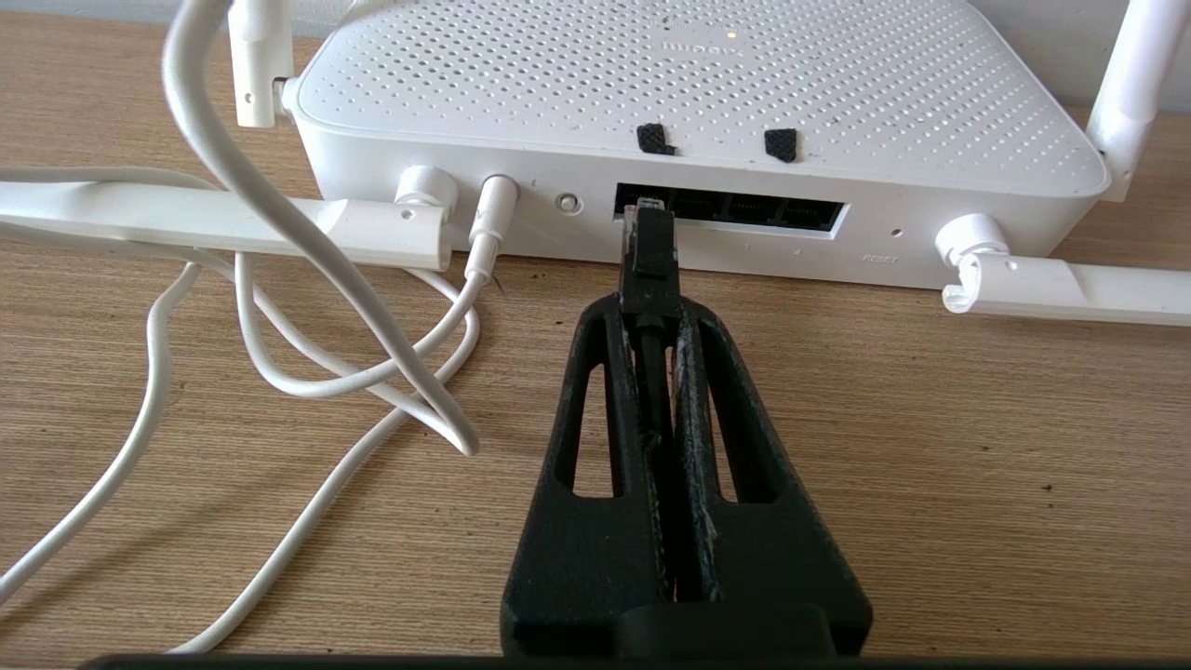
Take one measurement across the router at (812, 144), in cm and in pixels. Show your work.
Physical span: about 20.3 cm
Edge pixels: (302, 144), (1090, 144)
Apparent span = 1090 - 302 = 788 px
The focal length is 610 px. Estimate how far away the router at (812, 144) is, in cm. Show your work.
Depth = focal length * physical span / apparent span = 610 * 20.3 / 788 = 15.7 cm
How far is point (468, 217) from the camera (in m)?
0.159
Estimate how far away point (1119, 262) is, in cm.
18.8
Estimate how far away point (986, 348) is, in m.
0.161
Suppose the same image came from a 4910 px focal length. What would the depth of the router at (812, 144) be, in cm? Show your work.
Depth = focal length * physical span / apparent span = 4910 * 20.3 / 788 = 126.5 cm
